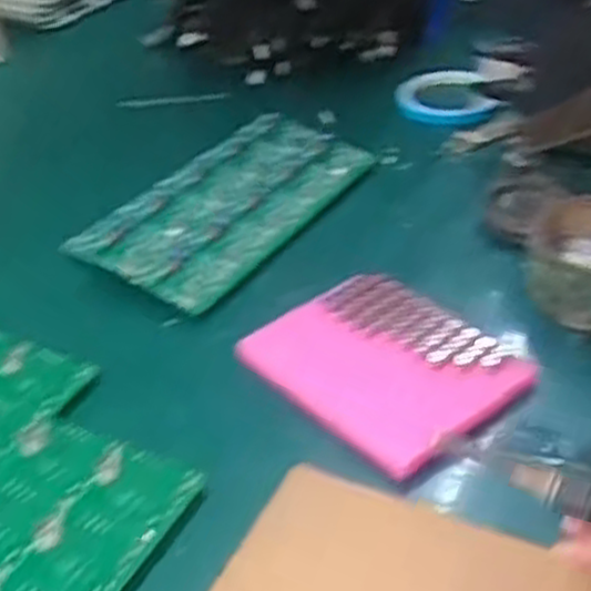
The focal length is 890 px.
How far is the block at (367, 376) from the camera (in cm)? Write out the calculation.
Endpoints: (235, 350), (536, 376)
True size ≈ 17.6 cm
Size in the image = √((536 - 235)² + (376 - 350)²) = 302 px
Depth = focal length · true size / size in the image = 890 · 17.6 / 302 = 51.9 cm
